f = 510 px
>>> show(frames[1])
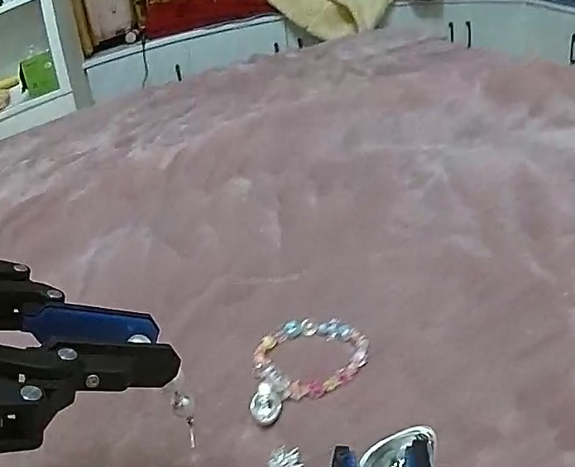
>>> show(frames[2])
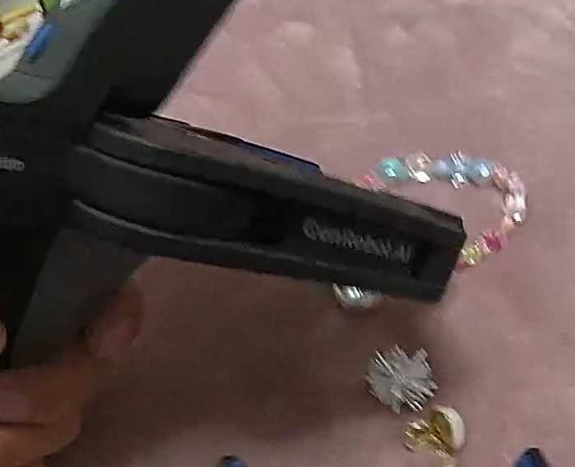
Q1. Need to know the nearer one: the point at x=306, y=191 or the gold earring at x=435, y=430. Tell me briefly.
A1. The nearer one is the point at x=306, y=191.

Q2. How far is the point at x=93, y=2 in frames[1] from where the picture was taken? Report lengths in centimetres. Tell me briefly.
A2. Depth: 160.2 cm.

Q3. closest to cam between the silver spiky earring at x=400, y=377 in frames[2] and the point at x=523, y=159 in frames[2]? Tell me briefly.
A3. The silver spiky earring at x=400, y=377 in frames[2].

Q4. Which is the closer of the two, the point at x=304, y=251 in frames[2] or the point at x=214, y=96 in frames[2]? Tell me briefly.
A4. The point at x=304, y=251 in frames[2], it seems.

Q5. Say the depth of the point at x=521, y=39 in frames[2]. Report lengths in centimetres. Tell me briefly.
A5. The point at x=521, y=39 in frames[2] sits about 31.4 cm away.

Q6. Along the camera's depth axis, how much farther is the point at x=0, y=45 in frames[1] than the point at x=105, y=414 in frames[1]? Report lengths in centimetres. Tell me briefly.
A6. 88.3 cm behind.

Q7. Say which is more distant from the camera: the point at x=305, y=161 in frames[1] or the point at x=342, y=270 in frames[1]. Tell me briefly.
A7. The point at x=305, y=161 in frames[1] lies farther out.

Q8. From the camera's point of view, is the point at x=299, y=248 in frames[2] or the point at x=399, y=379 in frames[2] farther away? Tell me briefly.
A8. My answer is the point at x=399, y=379 in frames[2].

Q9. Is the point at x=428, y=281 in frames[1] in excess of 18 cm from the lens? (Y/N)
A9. Y

